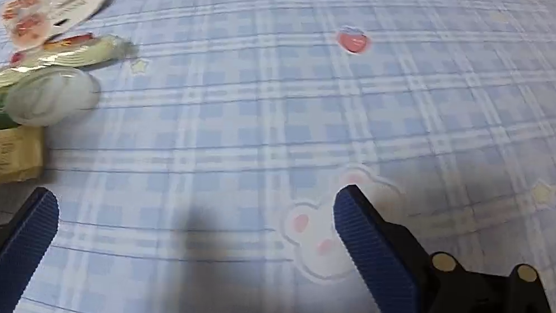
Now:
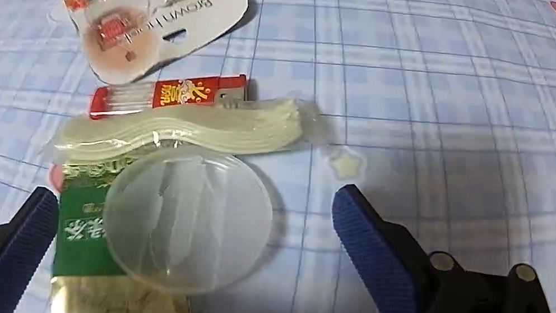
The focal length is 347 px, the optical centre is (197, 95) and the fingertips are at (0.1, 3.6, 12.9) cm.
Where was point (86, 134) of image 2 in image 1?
[5, 72]
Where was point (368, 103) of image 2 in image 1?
[163, 36]
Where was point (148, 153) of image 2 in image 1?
[35, 74]
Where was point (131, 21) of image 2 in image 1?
[38, 18]
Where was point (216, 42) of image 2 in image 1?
[83, 22]
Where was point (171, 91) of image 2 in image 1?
[51, 45]
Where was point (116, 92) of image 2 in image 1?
[24, 53]
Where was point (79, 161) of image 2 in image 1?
[0, 85]
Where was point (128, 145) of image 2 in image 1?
[26, 72]
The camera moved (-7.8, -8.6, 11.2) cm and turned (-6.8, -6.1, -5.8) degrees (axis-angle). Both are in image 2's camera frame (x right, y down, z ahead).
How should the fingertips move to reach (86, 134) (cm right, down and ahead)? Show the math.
In image 1: (5, 72)
Lens distortion: noticeable, but triangulation still works here
With the camera's turn undone = (5, 72) rotated by (6.8, 6.1, 5.8) degrees = (53, 15)
Disparity in y = 15 - 134 = -119 px
Pixels from centre = 15 - 95 = -80 px
Depth = (focal length · move down - pixels from centre · move ahead) / disparity = (347 · (-8.6) - (-80) · 11.2) / (-119) = (-2984.2 - (-896)) / (-119) = -2088.2 / (-119) = 17.5 cm
Right of the camera ≈ -5.8 cm
Down from the camera ≈ 2.1 cm
Offset = (right, down, depth) - fingertips = (-5.8, 2.1, 17.5) - (0.1, 3.6, 12.9) = (-5.9, -1.5, 4.6) cm
Between the fingers? no
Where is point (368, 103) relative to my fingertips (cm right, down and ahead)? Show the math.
In image 1: (163, 36)
Lens distortion: too large to triangulate
Depth ≈ 16.0 cm
Right of the camera ≈ 8.6 cm
Down from the camera ≈ 0.4 cm
Offset = (right, down, depth) - fingertips = (8.6, 0.4, 16.0) - (0.1, 3.6, 12.9) = (8.5, -3.2, 3.1) cm
Between the fingers? no
